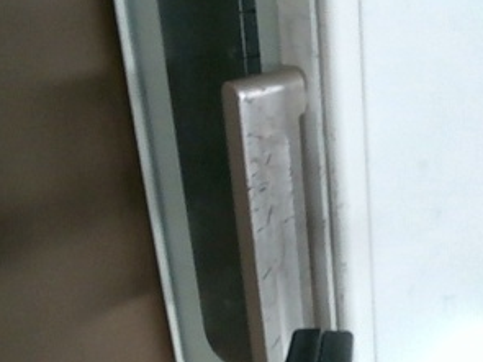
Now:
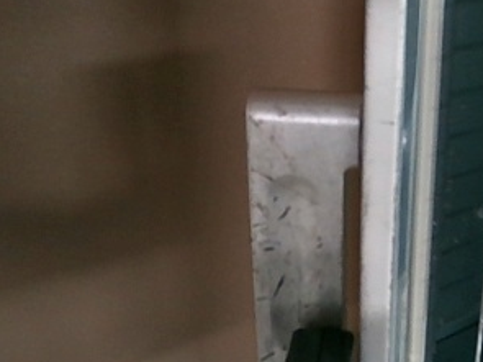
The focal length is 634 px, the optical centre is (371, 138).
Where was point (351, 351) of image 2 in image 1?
on the gripper
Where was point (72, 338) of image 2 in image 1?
out of view
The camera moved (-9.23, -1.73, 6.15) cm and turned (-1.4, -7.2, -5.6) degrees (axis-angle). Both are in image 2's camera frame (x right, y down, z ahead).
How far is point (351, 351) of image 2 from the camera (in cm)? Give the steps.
In image 1: it moves with the camera, so can't triangulate
Estimated depth: about 13.5 cm
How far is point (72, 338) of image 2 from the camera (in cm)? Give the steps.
In image 1: out of view, so can't triangulate
Estimated depth: about 27.4 cm
